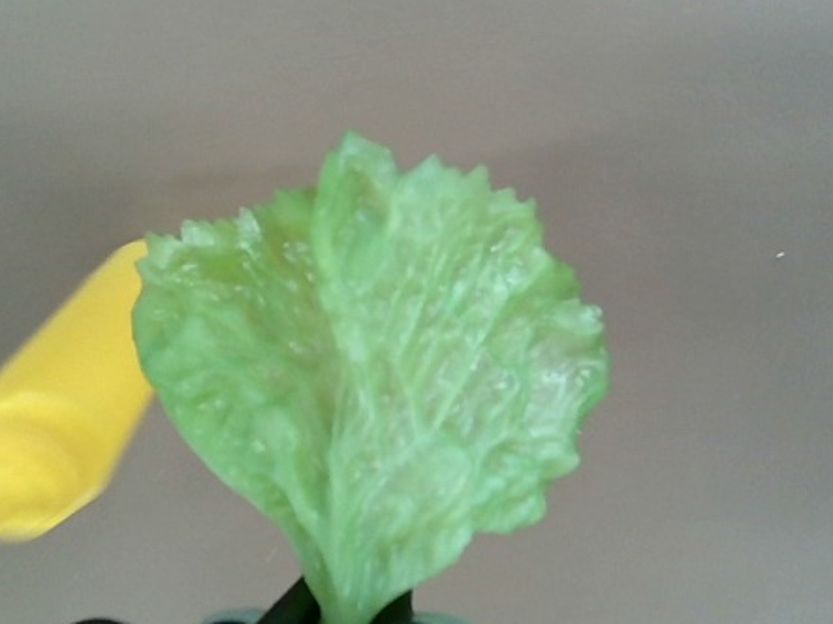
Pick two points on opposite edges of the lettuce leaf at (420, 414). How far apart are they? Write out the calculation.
Real size ≈ 8.2 cm
Edges: (252, 501), (600, 323)
Size in the image = √((600 - 252)² + (501 - 323)²) = 391 px
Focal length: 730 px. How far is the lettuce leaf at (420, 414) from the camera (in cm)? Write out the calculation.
Depth = focal length · real size / size in the image = 730 · 8.2 / 391 = 15.3 cm
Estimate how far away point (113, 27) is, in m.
0.295
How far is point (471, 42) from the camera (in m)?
0.299
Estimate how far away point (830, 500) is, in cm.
40.8
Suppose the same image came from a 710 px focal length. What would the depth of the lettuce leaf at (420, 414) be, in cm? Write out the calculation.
Depth = focal length · real size / size in the image = 710 · 8.2 / 391 = 14.9 cm
